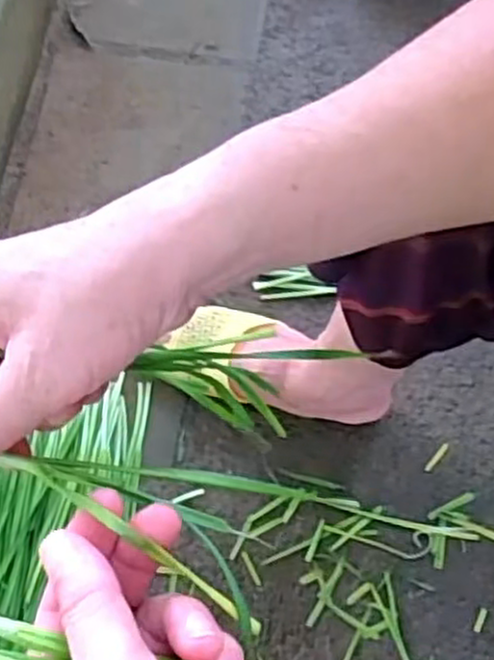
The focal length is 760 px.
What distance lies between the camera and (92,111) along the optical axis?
0.902 meters

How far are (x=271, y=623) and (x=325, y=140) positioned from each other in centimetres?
55.7

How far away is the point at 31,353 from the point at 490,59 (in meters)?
0.183

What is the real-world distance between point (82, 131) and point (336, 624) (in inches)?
24.05

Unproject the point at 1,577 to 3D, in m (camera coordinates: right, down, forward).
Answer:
(-0.228, 0.230, 0.673)

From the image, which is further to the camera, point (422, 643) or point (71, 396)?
point (422, 643)

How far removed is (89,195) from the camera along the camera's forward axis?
2.892ft

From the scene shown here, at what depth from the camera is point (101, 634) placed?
227mm

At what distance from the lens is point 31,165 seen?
34.87 inches

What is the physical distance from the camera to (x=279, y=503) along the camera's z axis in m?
0.740

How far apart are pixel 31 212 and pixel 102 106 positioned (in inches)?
6.10

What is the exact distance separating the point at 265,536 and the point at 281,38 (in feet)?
1.958

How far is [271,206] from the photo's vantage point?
0.875 ft

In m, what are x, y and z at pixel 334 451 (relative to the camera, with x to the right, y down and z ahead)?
(0.087, 0.124, 0.763)

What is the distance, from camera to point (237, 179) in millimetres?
263

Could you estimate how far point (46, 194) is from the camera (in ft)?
2.862

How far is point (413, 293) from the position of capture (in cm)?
45.9

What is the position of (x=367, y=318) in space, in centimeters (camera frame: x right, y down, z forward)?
(8.3, -0.7, 53.6)

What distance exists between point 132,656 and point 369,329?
1.173ft

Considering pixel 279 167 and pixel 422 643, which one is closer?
pixel 279 167
